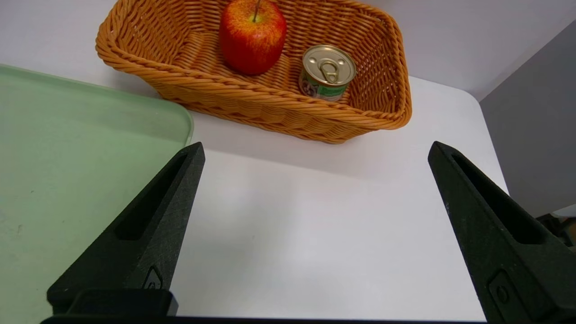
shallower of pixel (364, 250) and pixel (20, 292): pixel (20, 292)
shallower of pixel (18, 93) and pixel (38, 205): pixel (38, 205)
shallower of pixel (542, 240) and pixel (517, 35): pixel (542, 240)
